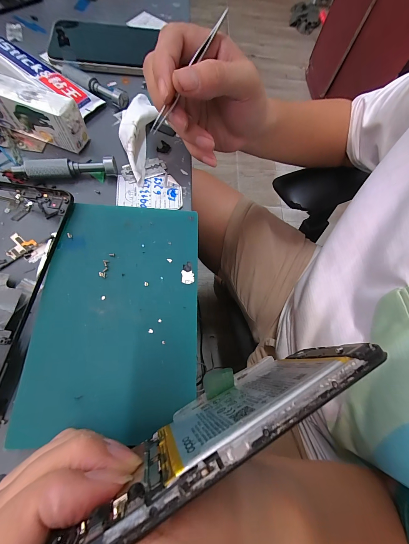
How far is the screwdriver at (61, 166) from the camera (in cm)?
20.9
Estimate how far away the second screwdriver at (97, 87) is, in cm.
25.1
